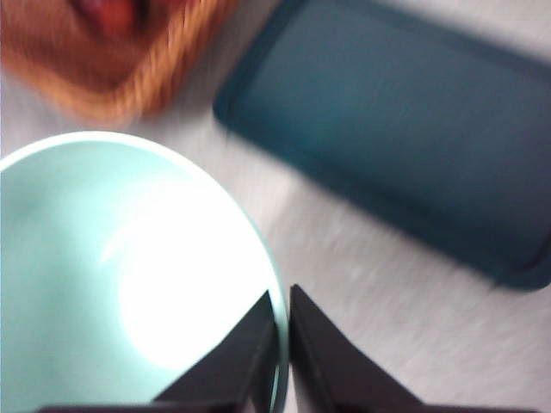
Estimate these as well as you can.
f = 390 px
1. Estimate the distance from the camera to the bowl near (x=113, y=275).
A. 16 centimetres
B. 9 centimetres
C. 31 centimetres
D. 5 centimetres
A
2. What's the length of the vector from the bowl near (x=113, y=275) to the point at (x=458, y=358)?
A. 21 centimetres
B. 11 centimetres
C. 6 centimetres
A
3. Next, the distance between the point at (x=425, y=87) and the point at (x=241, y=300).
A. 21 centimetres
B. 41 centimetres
A
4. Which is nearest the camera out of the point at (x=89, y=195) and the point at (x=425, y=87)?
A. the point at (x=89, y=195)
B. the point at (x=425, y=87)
A
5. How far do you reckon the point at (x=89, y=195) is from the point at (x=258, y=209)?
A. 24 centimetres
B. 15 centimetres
B
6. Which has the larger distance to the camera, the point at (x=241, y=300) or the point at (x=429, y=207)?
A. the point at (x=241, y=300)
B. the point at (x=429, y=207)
B
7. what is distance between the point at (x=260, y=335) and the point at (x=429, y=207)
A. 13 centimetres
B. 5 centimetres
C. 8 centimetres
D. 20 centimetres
D
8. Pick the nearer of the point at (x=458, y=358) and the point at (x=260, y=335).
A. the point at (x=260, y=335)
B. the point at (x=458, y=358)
A
